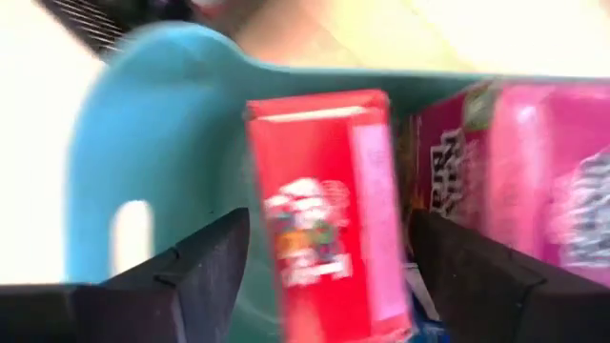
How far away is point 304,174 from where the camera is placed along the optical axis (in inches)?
3.37

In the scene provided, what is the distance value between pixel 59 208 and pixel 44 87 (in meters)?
0.086

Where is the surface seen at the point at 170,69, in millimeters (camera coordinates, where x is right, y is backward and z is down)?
(-47, -108, -35)

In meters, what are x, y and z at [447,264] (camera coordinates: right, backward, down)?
(0.039, -0.084, 0.026)

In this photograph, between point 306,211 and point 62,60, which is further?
point 62,60

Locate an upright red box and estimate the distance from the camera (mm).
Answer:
[324,191], 86 mm

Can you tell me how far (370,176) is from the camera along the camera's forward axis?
0.085 meters

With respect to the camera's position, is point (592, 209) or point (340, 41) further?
point (340, 41)

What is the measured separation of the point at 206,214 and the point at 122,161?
0.267 ft

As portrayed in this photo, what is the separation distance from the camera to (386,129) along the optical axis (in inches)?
3.35

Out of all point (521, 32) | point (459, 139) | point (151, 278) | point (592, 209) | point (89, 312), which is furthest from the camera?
point (521, 32)

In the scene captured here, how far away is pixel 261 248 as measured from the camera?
0.211 m

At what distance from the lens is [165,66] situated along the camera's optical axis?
106mm

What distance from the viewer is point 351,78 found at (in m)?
0.136

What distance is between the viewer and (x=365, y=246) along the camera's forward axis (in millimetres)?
86

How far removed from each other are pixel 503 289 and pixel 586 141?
51mm

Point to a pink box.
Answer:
(543, 162)

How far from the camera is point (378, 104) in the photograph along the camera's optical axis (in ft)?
0.278
